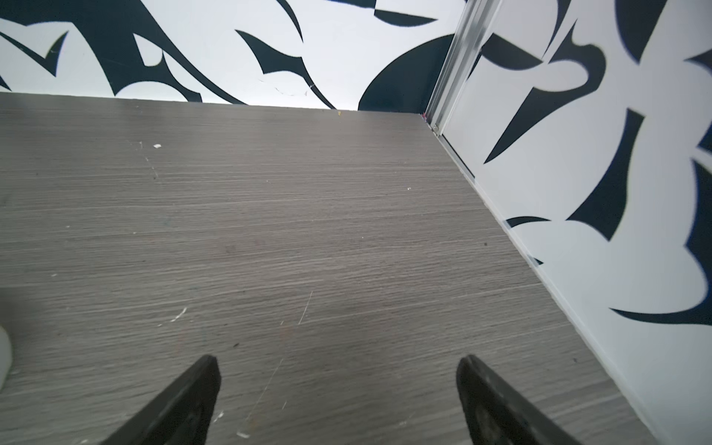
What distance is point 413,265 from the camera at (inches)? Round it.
~10 inches

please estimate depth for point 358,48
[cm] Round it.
~40 centimeters

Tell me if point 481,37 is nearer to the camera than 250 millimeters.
no

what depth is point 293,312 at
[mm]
~200 millimeters

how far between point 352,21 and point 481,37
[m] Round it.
~0.20 meters

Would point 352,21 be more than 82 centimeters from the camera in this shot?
no

